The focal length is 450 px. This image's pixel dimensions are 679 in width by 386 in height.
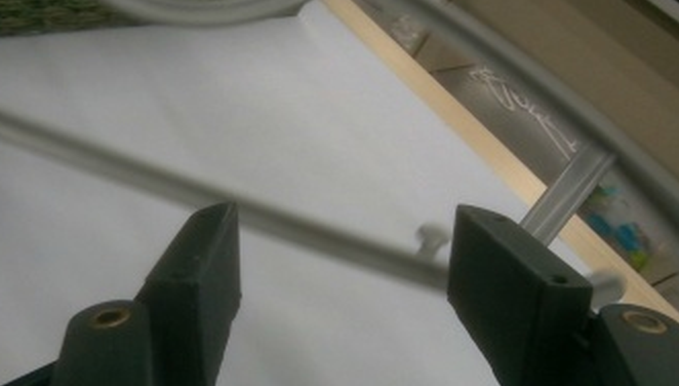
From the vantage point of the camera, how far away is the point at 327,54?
0.465m

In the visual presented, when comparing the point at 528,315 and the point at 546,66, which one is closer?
the point at 528,315

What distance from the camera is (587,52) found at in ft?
4.904

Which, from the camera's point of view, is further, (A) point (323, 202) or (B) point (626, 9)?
(B) point (626, 9)

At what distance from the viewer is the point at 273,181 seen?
1.057ft

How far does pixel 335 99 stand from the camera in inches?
16.52

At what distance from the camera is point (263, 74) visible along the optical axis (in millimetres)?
399

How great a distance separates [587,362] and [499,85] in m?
2.421

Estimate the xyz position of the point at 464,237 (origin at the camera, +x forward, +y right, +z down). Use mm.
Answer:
(100, 27, 10)

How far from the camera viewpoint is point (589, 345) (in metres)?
0.073

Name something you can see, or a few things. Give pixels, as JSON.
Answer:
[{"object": "bar", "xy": [179, 191]}]

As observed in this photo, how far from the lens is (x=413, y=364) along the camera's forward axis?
0.274m

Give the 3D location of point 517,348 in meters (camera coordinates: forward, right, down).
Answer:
(0.079, 0.031, 0.027)

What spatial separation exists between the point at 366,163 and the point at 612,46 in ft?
4.623

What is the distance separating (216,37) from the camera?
1.331 feet

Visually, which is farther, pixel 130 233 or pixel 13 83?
pixel 13 83

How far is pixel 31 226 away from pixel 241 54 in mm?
241

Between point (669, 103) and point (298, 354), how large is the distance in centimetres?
154.6
